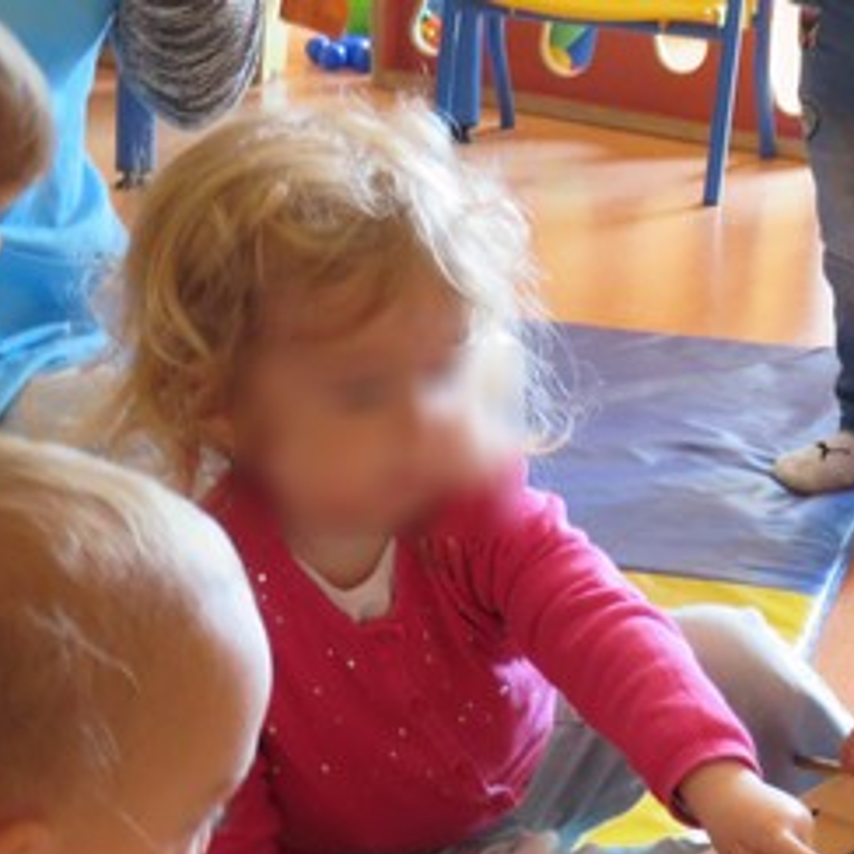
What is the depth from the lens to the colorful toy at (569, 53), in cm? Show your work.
Opposite edges: (540, 48), (596, 48)
Real span parallel to the image plane ≈ 11.0 cm
Span in pixels = 596 - 540 = 56 px
Focal length ≈ 2330 px
Depth = focal length * real span / span in pixels = 2330 * 11.0 / 56 = 457.7 cm
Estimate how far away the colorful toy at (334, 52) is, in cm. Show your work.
Opposite edges: (304, 52), (372, 55)
Real span parallel to the image plane ≈ 14.3 cm
Span in pixels = sqrt((372 - 304)^2 + (55 - 52)^2) = 68 px
Depth = focal length * real span / span in pixels = 2330 * 14.3 / 68 = 490.0 cm
